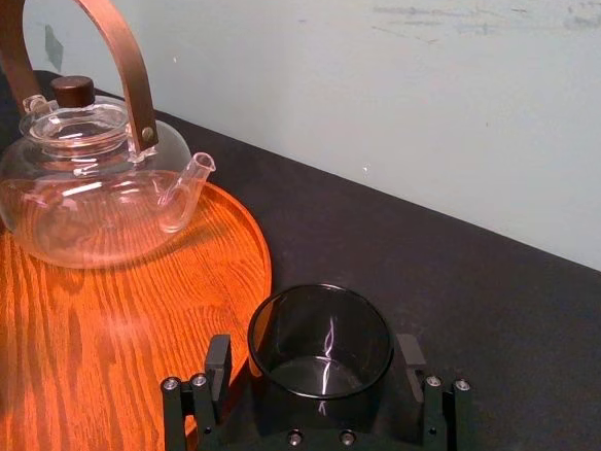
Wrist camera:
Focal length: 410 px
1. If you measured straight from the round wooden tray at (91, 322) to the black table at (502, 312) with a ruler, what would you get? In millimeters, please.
The estimated distance from the black table at (502, 312) to the round wooden tray at (91, 322) is 270 millimeters.
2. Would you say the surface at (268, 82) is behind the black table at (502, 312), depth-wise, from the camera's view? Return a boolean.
true
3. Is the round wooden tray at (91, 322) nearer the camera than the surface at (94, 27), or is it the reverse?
Of the round wooden tray at (91, 322) and the surface at (94, 27), the one in front from the camera's view is the round wooden tray at (91, 322).
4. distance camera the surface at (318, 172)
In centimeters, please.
Relative to the camera, the surface at (318, 172) sits at a depth of 43.8 centimeters.
